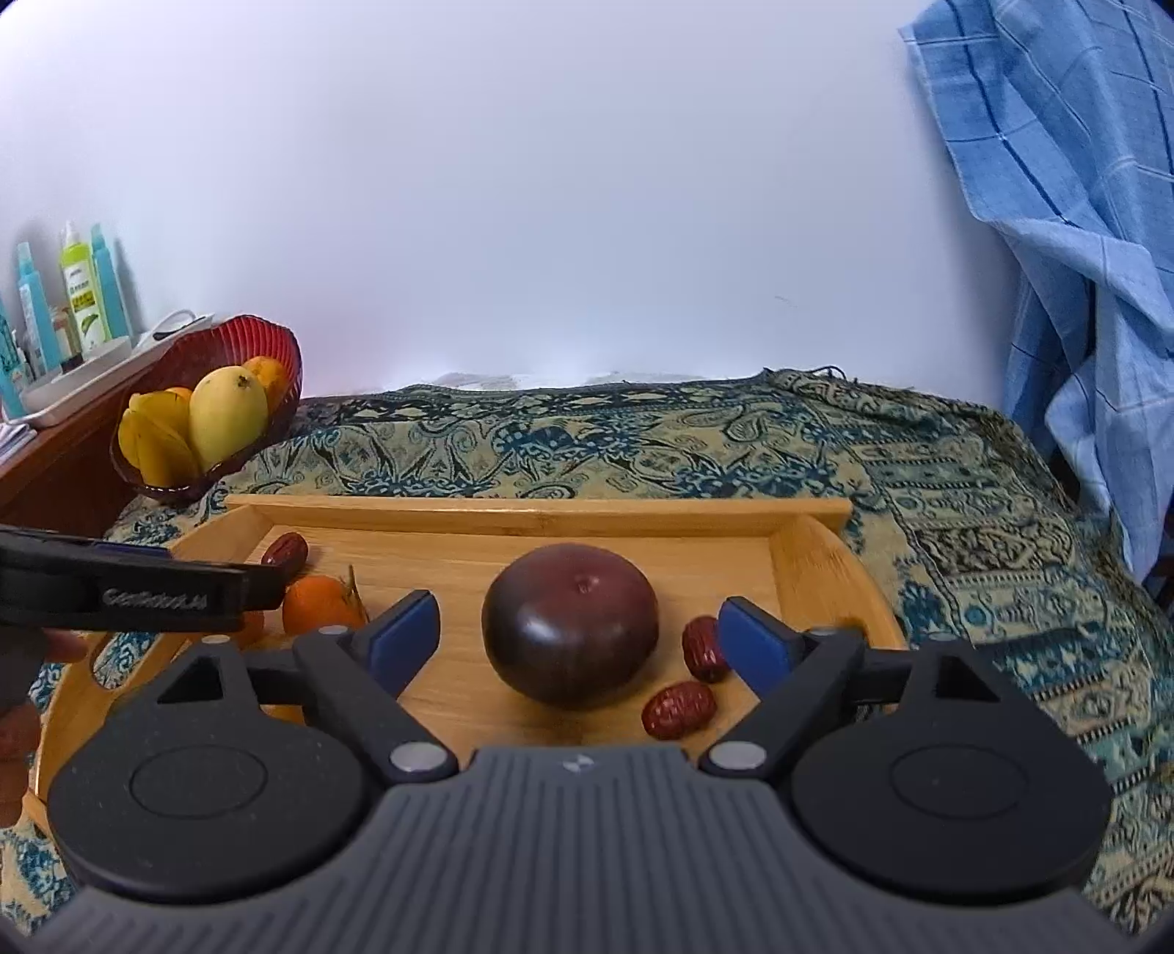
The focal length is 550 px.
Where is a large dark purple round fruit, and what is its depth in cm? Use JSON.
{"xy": [569, 617], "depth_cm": 18.0}
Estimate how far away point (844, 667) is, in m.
0.076
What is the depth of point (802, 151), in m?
0.447
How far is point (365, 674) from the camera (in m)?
0.076
